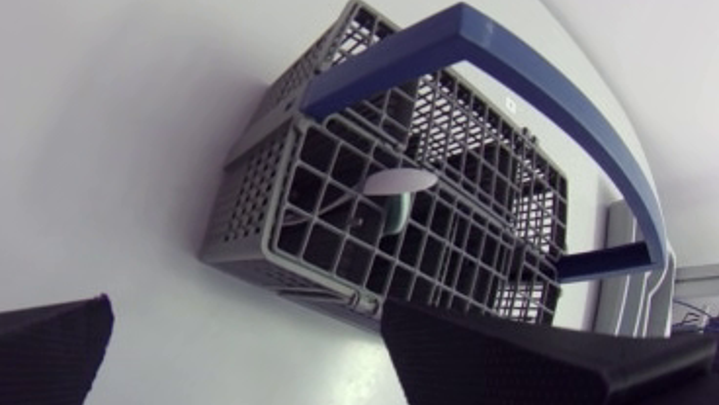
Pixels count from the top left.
**For this image, determine the depth of point (161, 235).**
25.8cm

**How far off is the basket @ (393, 200) from point (565, 122)?**
8.8cm

**Checking: how far is the basket @ (393, 200) from my camera right now?**
20.6cm

**i need the depth for point (32, 233)**
21.0cm

**Q: distance between point (94, 194) and point (235, 302)?**
11.6cm

**Please estimate how far point (161, 235) lies from point (481, 55).**
21.8cm

